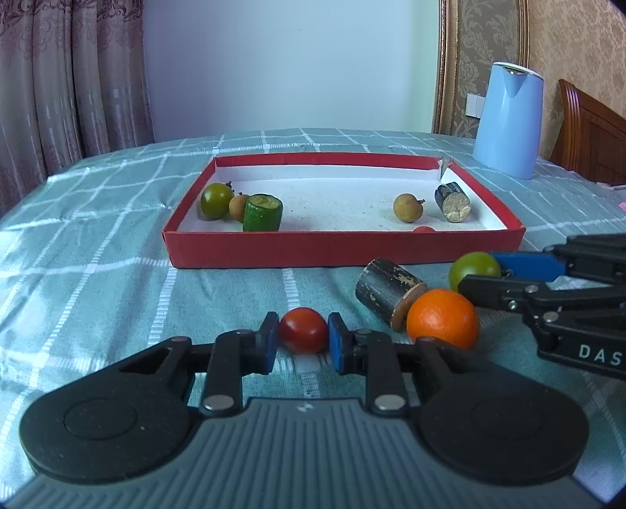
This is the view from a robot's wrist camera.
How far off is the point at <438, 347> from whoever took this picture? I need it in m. 0.086 m
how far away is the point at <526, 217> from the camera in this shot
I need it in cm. 30.9 cm
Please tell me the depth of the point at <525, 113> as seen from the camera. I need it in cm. 39.7 cm
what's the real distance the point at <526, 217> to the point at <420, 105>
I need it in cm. 88.3 cm
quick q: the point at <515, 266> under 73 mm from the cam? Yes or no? no
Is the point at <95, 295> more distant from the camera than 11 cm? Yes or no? yes
